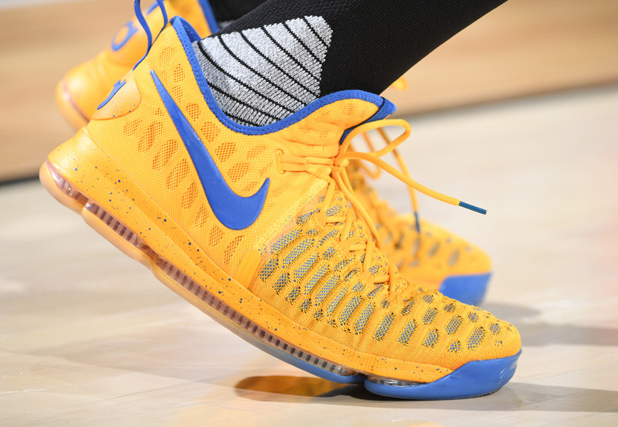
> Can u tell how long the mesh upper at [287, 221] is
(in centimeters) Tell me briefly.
About 27.3 cm.
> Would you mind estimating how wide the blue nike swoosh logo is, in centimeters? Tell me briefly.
Looks like 4.1 cm.
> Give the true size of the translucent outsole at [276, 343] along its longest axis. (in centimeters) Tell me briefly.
Around 31.2 cm long.
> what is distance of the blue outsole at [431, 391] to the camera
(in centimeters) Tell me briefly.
It's 62.8 cm away.
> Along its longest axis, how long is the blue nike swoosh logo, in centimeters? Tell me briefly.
I'd guess 11.3 cm.
